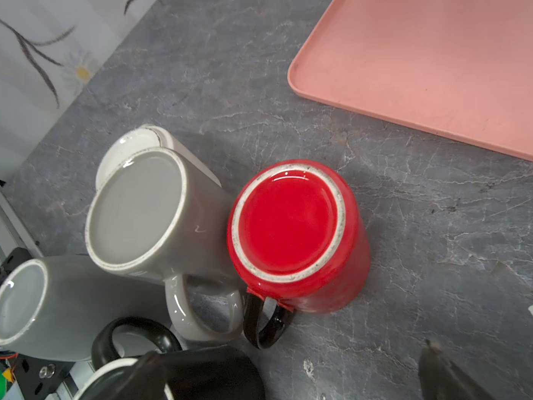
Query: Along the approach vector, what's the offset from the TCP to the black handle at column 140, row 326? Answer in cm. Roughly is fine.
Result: Close to 9 cm.
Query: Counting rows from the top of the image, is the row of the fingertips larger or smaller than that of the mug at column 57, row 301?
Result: The row number is larger for the fingertips.
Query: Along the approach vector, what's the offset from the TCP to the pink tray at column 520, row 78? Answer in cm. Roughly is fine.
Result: Close to 18 cm.
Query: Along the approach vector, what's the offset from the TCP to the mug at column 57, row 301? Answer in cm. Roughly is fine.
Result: Close to 7 cm.
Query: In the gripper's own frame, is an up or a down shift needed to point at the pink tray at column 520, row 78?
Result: It's up.
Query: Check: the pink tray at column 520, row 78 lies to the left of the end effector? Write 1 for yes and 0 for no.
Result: 0
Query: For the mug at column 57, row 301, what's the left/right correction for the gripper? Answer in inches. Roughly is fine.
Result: Roughly 6 in left for the mug at column 57, row 301.
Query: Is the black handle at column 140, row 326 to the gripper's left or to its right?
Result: Left, no doubt.
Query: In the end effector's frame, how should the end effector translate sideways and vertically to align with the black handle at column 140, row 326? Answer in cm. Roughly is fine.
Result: You'd move 12 cm left and 8 cm down.
